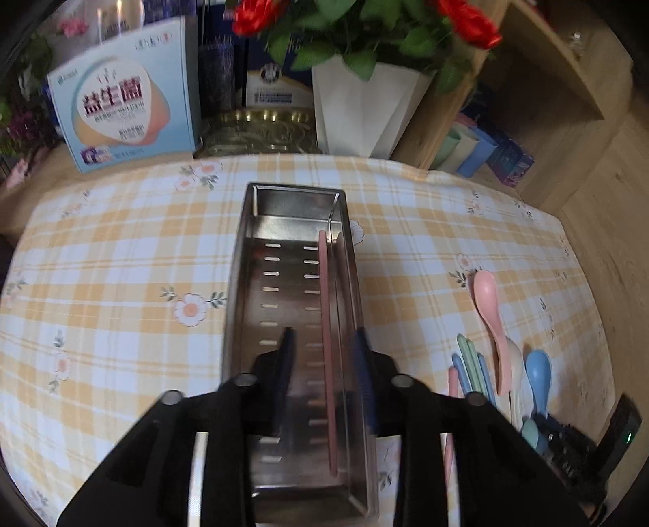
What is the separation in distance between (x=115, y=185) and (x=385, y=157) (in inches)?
16.16

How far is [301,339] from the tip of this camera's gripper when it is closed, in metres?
0.075

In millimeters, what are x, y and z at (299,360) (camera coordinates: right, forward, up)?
(-19, 190, -72)

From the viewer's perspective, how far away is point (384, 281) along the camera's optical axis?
0.803 feet

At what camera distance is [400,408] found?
65mm

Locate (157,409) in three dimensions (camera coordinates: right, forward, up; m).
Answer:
(-0.051, 0.056, -0.043)

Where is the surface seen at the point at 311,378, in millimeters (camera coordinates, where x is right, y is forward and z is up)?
(-9, 184, -86)

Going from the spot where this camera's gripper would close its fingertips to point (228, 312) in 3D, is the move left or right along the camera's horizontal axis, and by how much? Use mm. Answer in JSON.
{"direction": "left", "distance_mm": 64}

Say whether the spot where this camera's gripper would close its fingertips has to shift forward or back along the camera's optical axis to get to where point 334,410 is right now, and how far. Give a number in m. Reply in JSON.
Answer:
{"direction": "forward", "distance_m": 0.042}

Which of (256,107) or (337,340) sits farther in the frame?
(256,107)

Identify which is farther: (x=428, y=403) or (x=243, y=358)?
(x=243, y=358)

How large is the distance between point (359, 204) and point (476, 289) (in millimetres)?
174

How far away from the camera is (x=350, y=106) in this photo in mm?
263

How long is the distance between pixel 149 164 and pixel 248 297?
317mm

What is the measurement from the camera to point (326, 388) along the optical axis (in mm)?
181

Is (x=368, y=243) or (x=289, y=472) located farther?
(x=368, y=243)

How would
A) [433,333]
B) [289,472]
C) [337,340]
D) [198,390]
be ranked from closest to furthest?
[289,472]
[198,390]
[337,340]
[433,333]

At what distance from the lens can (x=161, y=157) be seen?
0.326 metres

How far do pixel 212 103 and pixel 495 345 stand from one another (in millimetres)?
607

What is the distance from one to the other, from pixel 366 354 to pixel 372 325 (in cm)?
12.8

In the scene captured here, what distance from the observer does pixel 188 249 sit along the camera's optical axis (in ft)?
0.729

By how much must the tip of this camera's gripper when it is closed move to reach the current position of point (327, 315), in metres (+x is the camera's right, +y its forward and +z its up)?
(0.004, 0.083, -0.005)

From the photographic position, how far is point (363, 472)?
5.03 inches

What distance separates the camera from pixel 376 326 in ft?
0.714

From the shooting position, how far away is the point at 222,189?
0.891 feet

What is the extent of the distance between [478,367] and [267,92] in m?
0.599

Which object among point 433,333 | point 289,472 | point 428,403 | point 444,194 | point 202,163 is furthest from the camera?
point 444,194
